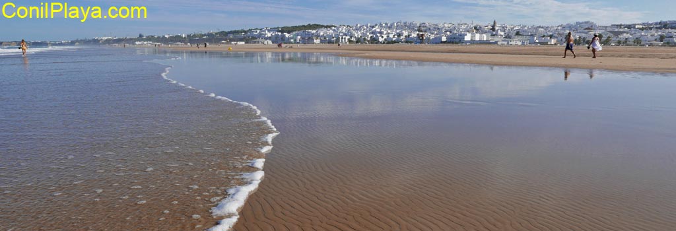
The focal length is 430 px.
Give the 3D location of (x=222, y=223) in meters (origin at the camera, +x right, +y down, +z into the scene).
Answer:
(-1.04, 0.98, 3.87)

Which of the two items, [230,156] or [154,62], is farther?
[154,62]

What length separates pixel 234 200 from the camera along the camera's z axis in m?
4.36

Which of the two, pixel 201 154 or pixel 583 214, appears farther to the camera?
pixel 201 154

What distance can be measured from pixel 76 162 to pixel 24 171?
22.2 inches

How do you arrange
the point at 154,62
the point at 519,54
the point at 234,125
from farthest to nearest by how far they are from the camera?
1. the point at 519,54
2. the point at 154,62
3. the point at 234,125

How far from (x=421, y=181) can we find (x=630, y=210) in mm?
1953

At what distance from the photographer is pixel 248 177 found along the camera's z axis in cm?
506

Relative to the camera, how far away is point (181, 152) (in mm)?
6137

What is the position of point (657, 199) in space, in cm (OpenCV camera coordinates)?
(307, 81, 412)

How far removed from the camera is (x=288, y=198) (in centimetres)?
440

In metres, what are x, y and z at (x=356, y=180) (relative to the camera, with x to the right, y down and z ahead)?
(0.21, 0.74, 4.88)

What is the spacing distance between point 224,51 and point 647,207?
72.3 m

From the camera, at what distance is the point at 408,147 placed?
6.22m

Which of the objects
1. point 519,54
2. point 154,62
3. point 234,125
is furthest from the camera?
point 519,54

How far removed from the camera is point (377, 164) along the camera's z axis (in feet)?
17.8

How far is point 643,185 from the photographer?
4.49 metres

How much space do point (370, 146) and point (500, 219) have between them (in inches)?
109

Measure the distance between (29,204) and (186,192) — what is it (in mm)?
1467

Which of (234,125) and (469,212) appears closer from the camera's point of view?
(469,212)

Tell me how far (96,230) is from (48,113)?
6.87 metres

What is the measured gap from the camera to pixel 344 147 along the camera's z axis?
632 cm

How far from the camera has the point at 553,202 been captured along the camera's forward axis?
13.5 feet
